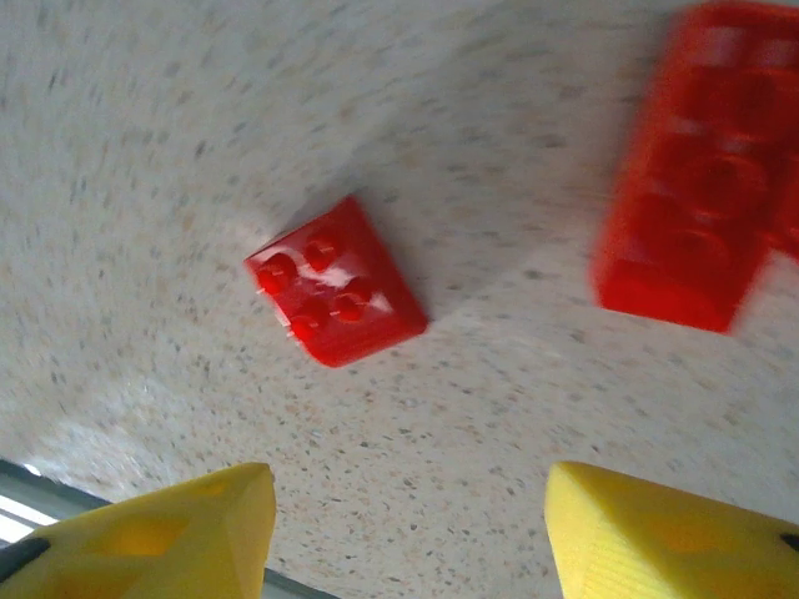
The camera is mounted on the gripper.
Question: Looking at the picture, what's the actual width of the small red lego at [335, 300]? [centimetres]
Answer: 3.6

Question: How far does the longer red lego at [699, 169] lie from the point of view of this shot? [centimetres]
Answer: 9.9

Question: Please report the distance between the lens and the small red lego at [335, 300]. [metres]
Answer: 0.131

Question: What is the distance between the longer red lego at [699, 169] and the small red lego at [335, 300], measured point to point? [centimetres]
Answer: 8.9

